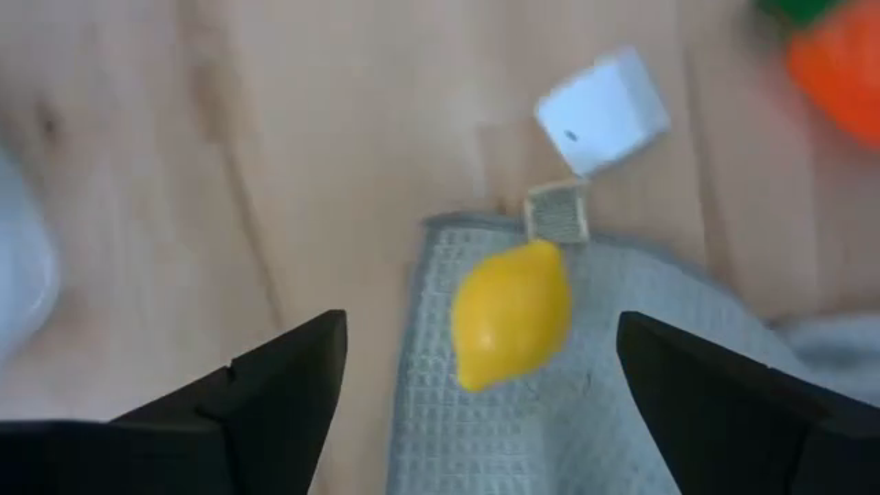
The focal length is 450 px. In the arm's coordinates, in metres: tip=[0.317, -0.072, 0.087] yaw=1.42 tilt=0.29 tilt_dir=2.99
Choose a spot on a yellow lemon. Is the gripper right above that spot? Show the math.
Yellow lemon: pixel (512, 315)
Going straight down, the gripper lands at: (468, 285)
Error right in the image ≈ 0.017 m
Error up in the image ≈ -0.011 m
Image right, in the arm's axes = (cos(yaw), sin(yaw)) = (cos(1.42), sin(1.42)) = (0.150, 0.989)
Image up, in the arm's axes = (-sin(yaw), cos(yaw)) = (-0.989, 0.150)
Move = error right × image right + error up × image up = 0.017 × (0.150, 0.989) + (-0.011) × (-0.989, 0.150) = (0.013, 0.015) m
New position = tip + move = (0.317, -0.072) + (0.013, 0.015) = (0.330, -0.057) m
Length of the move = √(0.013² + 0.015²) = 0.01985 m
Lined up (within 0.02 m)? 0.01985 < 0.02, so yes
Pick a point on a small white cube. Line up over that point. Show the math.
Small white cube: pixel (602, 113)
Going straight down, the gripper lands at: (468, 285)
Error right in the image ≈ 0.067 m
Error up in the image ≈ 0.080 m
Image right, in the arm's axes = (cos(yaw), sin(yaw)) = (cos(1.42), sin(1.42)) = (0.150, 0.989)
Image up, in the arm's axes = (-sin(yaw), cos(yaw)) = (-0.989, 0.150)
Move = error right × image right + error up × image up = 0.067 × (0.150, 0.989) + 0.080 × (-0.989, 0.150) = (-0.069, 0.078) m
New position = tip + move = (0.317, -0.072) + (-0.069, 0.078) = (0.248, 0.006) m
Length of the move = √((-0.069)² + 0.078²) = 0.104 m
Lined up before moving (within 0.02 m)? 0.104 ≥ 0.02, so no
